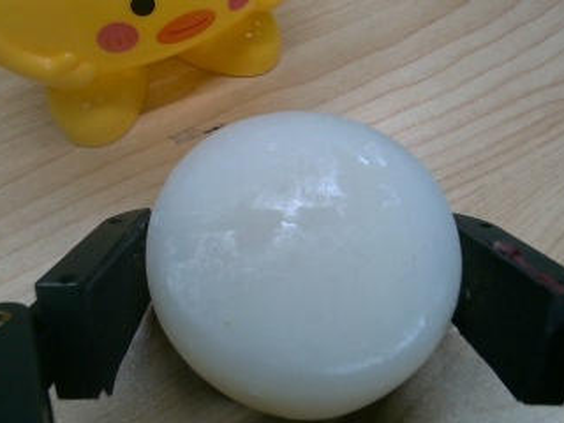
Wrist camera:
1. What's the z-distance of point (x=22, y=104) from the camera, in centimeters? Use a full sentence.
In this image, the depth of point (x=22, y=104) is roughly 13 cm.
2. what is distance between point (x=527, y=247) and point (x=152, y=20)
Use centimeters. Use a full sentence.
From point (x=527, y=247) to point (x=152, y=20) it is 10 cm.
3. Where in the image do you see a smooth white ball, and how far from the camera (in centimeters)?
(x=304, y=259), 7 cm
